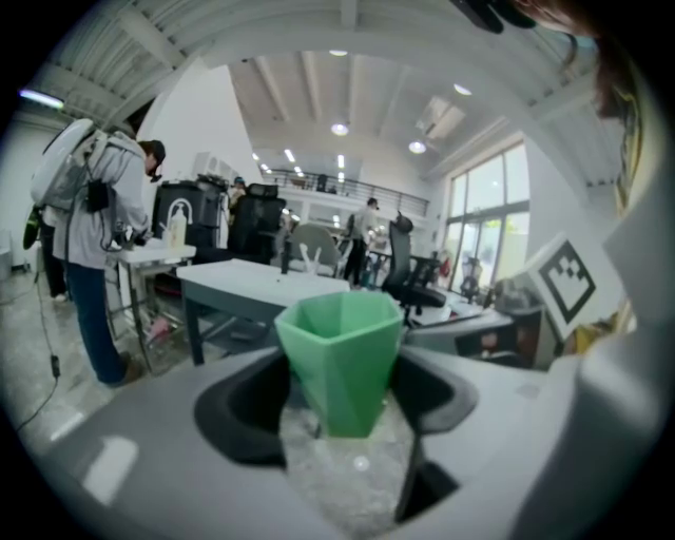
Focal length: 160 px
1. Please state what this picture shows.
The picture is a fisheye view from a gripper holding an object between its dark fingers, with people and furniture in a large indoor workspace beyond.
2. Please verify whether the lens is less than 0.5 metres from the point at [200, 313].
no
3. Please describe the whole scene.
A gripper in the foreground holds an open, angular container in a bright room with a high white ceiling and large windows on the right. Tables and dark office chairs stand in the middle of the room, and a railing runs along an upper level at the back. A person wearing light-coloured gear on the back leans over a table on the left, while other people stand farther away.
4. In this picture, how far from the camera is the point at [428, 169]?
5.68 metres
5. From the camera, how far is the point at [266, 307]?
0.49 metres
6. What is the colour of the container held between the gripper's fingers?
Light green.
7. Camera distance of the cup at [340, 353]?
0.07 metres
